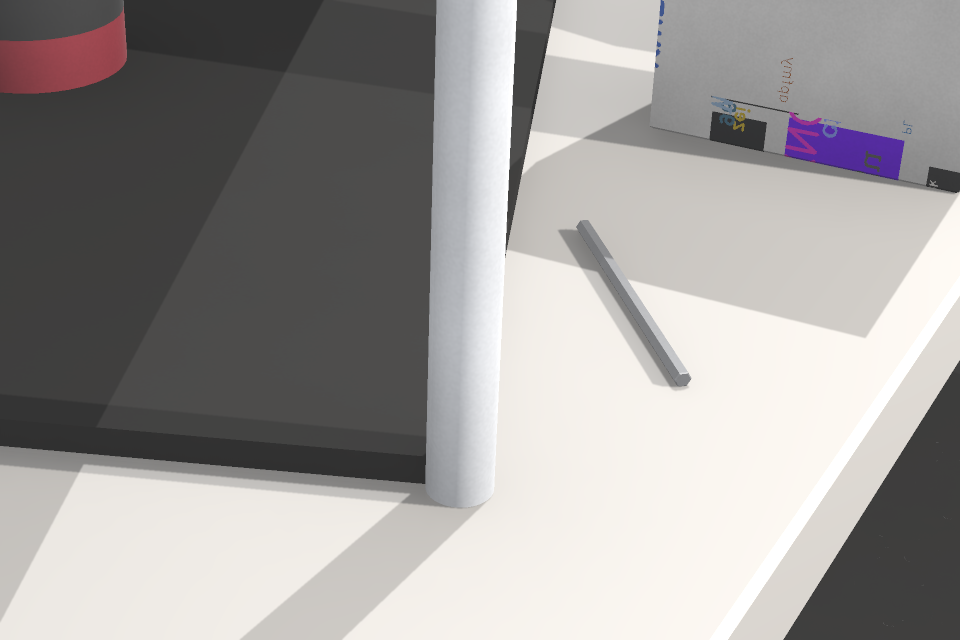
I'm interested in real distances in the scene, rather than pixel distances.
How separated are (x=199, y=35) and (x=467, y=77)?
246 mm

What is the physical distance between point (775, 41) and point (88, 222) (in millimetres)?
181

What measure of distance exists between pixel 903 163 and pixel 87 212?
207 millimetres

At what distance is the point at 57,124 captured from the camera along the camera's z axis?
1.503 ft

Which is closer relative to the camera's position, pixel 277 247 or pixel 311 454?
pixel 311 454

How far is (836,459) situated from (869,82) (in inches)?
5.46

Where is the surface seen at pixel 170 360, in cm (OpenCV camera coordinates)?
(-6.3, 0.8, 36.0)

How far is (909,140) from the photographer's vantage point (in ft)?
1.49

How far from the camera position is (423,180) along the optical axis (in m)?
0.44

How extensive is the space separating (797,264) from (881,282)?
0.066 feet

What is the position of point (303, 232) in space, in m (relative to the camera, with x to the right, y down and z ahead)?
(-0.041, -0.020, 0.410)

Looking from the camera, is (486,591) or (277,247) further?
(277,247)

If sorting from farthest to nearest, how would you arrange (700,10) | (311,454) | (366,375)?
(700,10) > (366,375) > (311,454)

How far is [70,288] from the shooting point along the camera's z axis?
0.38 metres

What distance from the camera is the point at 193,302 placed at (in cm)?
38.0

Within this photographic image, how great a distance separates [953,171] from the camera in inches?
17.84

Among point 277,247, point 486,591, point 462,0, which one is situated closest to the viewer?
point 462,0

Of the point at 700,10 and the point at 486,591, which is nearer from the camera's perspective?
the point at 486,591

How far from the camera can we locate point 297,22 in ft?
1.73

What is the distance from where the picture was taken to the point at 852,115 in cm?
45.8

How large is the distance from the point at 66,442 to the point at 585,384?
0.11 meters

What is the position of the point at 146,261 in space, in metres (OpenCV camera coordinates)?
(-0.075, -0.013, 0.396)

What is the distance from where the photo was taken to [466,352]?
31.3cm
